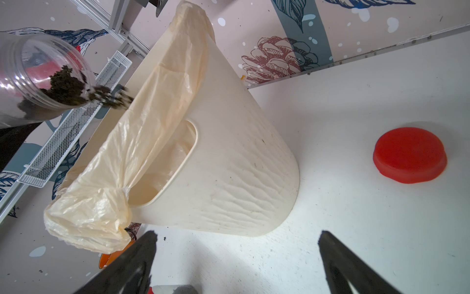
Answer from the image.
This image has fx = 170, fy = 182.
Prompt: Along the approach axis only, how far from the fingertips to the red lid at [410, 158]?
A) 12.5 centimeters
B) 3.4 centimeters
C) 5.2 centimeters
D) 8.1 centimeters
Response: A

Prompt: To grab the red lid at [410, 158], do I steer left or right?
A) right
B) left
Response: A

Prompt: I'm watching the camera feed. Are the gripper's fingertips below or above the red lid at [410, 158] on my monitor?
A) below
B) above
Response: A

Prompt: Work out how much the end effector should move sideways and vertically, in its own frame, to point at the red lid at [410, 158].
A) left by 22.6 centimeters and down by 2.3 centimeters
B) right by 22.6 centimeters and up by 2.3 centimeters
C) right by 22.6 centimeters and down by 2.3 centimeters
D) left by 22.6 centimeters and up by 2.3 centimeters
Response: C

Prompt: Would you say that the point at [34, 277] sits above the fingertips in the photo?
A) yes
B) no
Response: B

